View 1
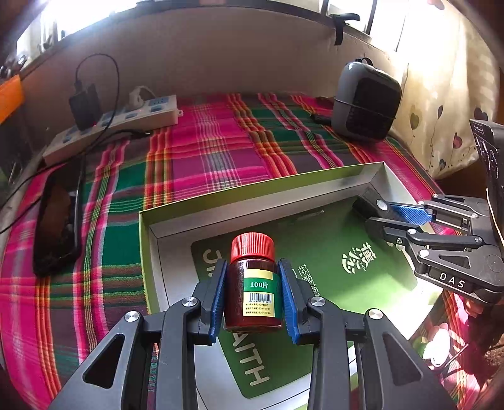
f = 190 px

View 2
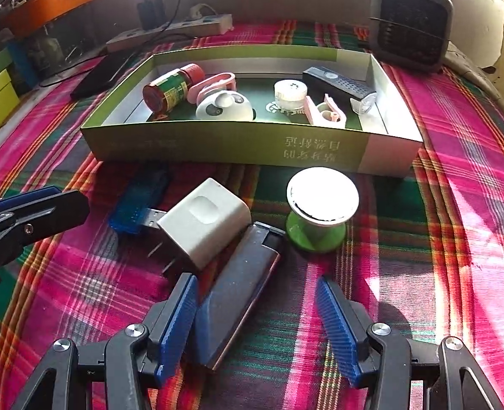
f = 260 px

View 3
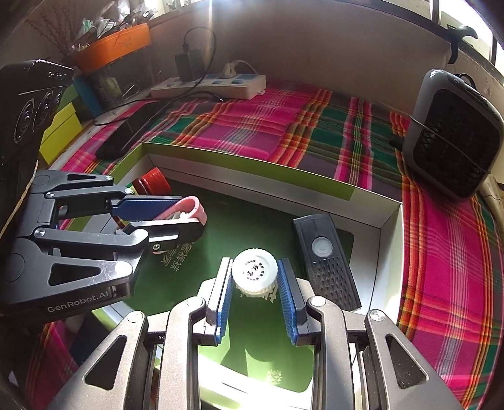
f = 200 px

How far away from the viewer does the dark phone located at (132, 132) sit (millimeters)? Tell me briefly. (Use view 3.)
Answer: The depth of the dark phone located at (132, 132) is 254mm.
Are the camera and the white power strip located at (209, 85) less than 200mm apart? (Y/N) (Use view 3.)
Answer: N.
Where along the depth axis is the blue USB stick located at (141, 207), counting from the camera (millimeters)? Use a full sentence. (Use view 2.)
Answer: The depth of the blue USB stick located at (141, 207) is 144mm.
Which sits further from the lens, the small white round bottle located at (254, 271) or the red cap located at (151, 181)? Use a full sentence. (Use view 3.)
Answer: Depth comparison of the red cap located at (151, 181) and the small white round bottle located at (254, 271): the farther is the red cap.
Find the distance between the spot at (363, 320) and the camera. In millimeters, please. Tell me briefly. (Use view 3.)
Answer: The depth at the spot at (363, 320) is 63mm.
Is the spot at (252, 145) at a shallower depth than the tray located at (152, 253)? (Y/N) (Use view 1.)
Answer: N.
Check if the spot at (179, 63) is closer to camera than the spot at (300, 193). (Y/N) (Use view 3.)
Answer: N.
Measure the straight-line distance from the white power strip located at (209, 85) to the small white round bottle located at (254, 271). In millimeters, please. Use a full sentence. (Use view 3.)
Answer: The white power strip located at (209, 85) and the small white round bottle located at (254, 271) are 323mm apart.
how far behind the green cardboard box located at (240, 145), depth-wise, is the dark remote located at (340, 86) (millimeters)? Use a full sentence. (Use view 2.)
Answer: The camera's distance to the dark remote located at (340, 86) is greater than its distance to the green cardboard box located at (240, 145) by 33mm.
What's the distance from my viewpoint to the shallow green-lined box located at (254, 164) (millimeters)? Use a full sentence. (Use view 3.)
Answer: The range from the camera to the shallow green-lined box located at (254, 164) is 144mm.
